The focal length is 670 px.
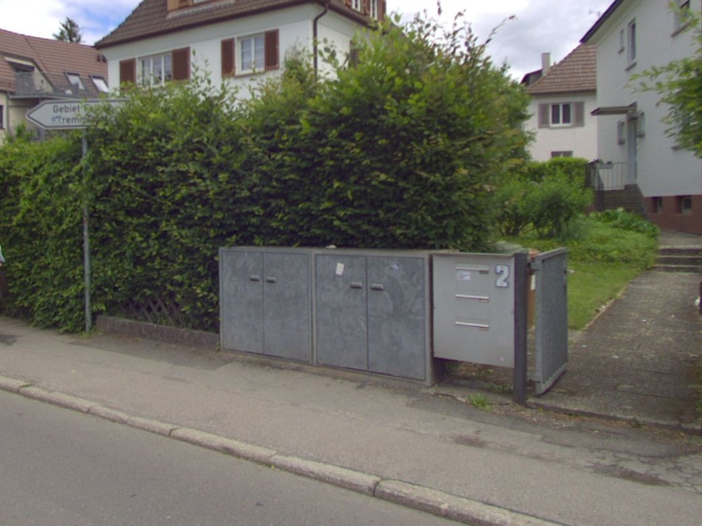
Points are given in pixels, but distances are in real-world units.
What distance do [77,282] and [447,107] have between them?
5162 mm

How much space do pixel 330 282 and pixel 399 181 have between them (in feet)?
3.77

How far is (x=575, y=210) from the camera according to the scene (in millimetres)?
15154

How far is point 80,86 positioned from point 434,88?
113ft

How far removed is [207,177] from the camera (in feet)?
23.7

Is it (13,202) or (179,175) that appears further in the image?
(13,202)

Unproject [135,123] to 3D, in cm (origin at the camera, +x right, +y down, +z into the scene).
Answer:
(-259, -164, 775)

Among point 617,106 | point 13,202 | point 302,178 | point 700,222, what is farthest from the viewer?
point 617,106

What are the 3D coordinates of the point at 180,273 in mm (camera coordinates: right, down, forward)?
(-1952, 131, 7526)

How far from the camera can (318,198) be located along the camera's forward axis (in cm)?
692

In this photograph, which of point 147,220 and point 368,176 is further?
point 147,220

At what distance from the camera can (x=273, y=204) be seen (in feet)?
24.3

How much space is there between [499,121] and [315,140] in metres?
1.74

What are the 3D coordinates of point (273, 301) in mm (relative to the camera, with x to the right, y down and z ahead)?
(-775, 374, 6649)

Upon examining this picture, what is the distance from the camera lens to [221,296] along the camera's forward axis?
7008 millimetres

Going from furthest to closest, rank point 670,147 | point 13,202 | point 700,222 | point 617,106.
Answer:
point 617,106 → point 670,147 → point 700,222 → point 13,202

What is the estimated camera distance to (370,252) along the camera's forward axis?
6030 mm

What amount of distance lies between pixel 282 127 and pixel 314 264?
6.13ft

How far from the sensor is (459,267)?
568 cm

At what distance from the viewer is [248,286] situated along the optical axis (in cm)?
679

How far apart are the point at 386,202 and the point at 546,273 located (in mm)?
1704

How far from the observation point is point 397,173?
645 cm

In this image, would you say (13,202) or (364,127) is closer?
(364,127)
